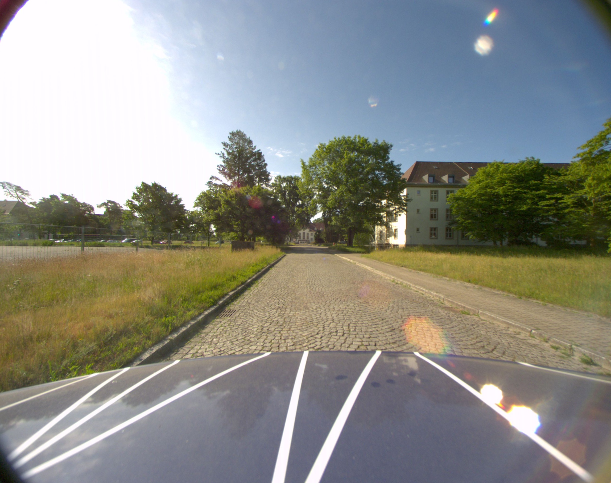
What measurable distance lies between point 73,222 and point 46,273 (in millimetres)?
103863

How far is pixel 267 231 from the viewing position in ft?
118

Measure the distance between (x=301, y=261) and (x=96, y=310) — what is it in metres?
14.1

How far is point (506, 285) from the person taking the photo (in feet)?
22.6

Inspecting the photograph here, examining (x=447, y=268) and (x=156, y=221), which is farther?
(x=156, y=221)

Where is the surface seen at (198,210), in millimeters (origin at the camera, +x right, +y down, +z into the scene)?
(-19208, -5865, 38057)

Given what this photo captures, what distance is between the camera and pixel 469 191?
1245 inches

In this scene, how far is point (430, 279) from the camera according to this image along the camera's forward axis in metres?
9.45

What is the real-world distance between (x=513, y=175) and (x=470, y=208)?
6.08m

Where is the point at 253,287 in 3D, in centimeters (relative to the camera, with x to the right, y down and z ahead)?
(-204, 168, 824)

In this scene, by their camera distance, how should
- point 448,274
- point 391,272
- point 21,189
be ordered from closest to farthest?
point 448,274
point 391,272
point 21,189

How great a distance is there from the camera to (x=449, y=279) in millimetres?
8691

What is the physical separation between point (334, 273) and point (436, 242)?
36069 mm

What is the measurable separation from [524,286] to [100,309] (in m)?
10.7

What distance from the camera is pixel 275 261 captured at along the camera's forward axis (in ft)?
54.4

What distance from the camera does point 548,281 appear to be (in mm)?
6580

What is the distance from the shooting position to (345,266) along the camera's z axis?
14.7 meters

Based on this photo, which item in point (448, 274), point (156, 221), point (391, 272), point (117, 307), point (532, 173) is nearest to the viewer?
point (117, 307)

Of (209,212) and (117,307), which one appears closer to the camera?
(117,307)

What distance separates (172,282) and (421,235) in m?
41.7

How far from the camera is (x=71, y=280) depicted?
5.47 m

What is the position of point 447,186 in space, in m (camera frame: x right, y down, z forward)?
(25.68, -10.48, 39.30)
